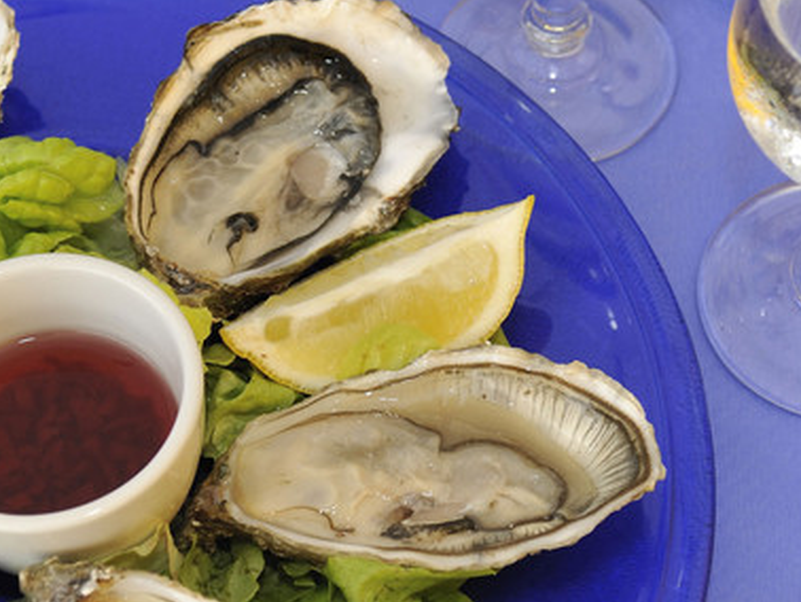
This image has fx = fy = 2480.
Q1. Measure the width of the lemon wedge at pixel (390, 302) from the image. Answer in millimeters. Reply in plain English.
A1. The true width of the lemon wedge at pixel (390, 302) is 25 mm.

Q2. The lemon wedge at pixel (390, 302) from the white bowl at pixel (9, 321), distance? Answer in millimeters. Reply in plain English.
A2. distance from the lemon wedge at pixel (390, 302) to the white bowl at pixel (9, 321) is roughly 78 mm

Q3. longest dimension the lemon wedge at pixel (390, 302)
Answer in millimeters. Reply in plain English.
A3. The longest visible dimension of the lemon wedge at pixel (390, 302) is 62 mm.

